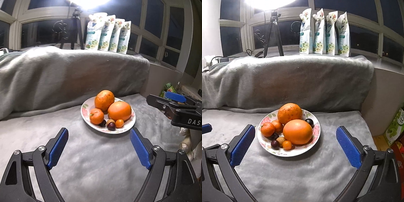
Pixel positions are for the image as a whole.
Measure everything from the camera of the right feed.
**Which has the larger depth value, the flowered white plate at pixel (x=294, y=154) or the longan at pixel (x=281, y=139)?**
The longan.

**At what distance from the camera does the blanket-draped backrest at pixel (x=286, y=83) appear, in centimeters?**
30.2 cm.

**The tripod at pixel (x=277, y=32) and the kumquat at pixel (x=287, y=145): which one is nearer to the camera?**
The kumquat.

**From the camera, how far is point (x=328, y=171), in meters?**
0.179 m.

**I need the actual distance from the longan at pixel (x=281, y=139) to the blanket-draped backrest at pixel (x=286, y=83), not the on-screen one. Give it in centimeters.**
16.8 cm.

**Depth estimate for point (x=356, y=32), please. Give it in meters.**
0.786 m.

